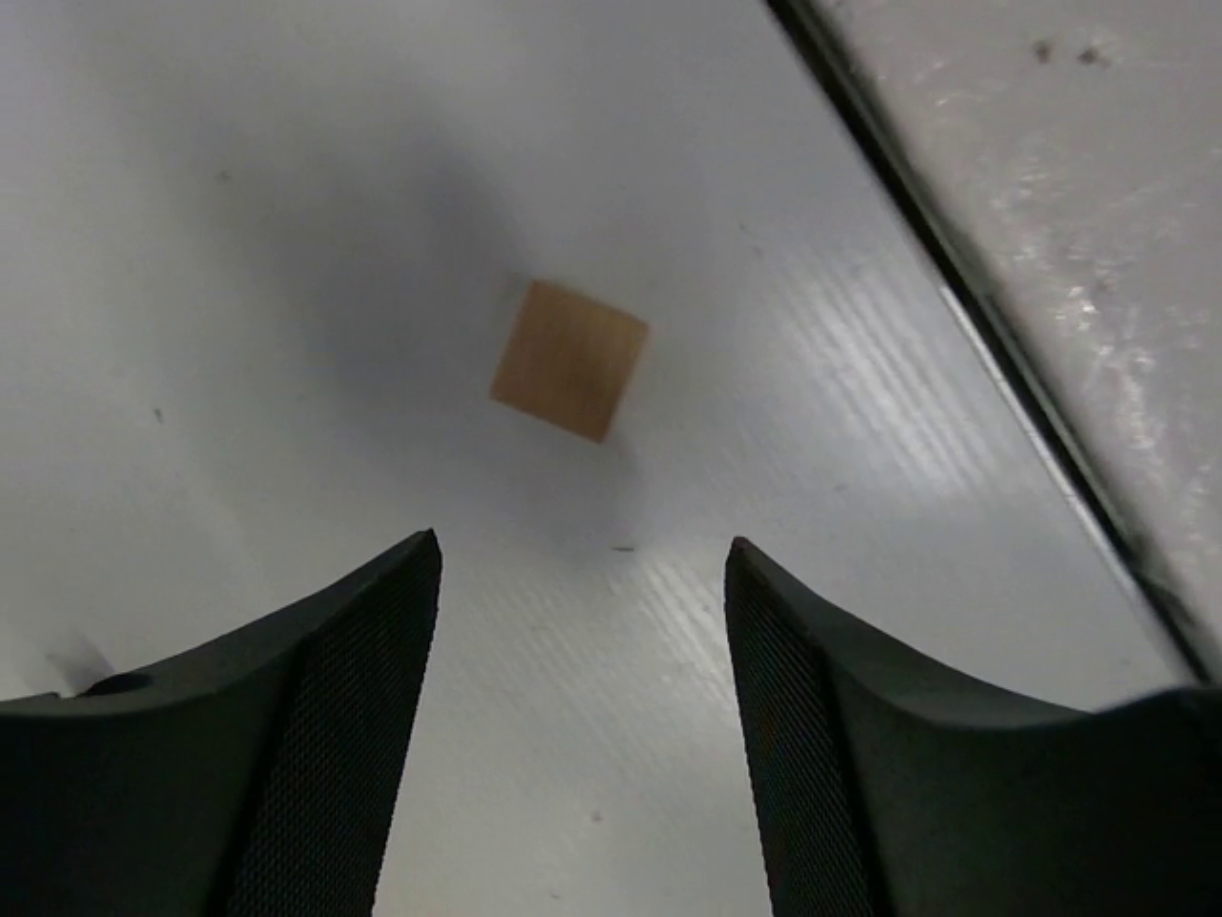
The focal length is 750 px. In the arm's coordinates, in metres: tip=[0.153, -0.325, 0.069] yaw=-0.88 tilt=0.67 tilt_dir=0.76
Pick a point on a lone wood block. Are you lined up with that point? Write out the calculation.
Lone wood block: at (569, 362)
Going straight down, the gripper lands at: (599, 479)
Error right in the image ≈ -0.008 m
Error up in the image ≈ 0.033 m
Image right, in the arm's axes = (cos(yaw), sin(yaw)) = (cos(-0.88), sin(-0.88)) = (0.637, -0.771)
Image up, in the arm's axes = (-sin(yaw), cos(yaw)) = (0.771, 0.637)
Move = error right × image right + error up × image up = -0.008 × (0.637, -0.771) + 0.033 × (0.771, 0.637) = (0.020, 0.027) m
Goal = tip + move = (0.153, -0.325) + (0.020, 0.027) = (0.173, -0.298) m
Distance to move = √(0.020² + 0.027²) = 0.034 m
Lined up (within 0.02 m)? 0.034 ≥ 0.02, so no
